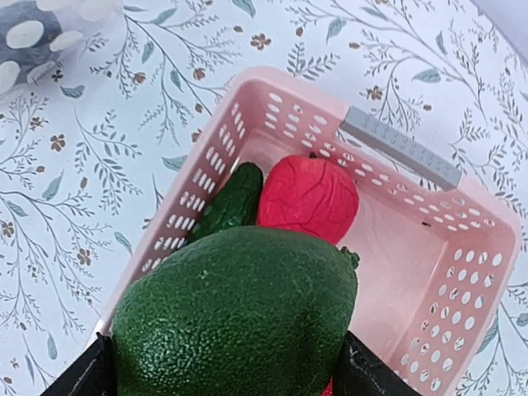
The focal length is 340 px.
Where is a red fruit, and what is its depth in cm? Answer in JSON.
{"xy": [309, 195], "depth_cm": 19.0}
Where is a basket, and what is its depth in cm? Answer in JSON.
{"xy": [437, 250], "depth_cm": 23.4}
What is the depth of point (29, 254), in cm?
26.9
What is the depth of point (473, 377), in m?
0.213
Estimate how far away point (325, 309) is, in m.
0.080
